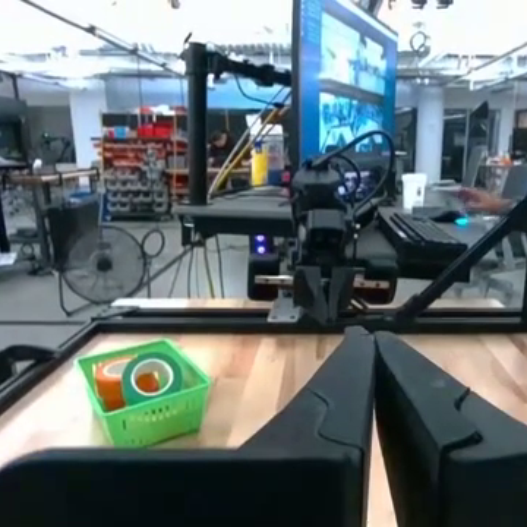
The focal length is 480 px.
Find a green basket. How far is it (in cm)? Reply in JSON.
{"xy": [164, 417], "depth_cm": 48.5}
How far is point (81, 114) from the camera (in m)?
4.02
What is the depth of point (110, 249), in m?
2.76
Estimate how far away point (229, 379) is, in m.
0.61
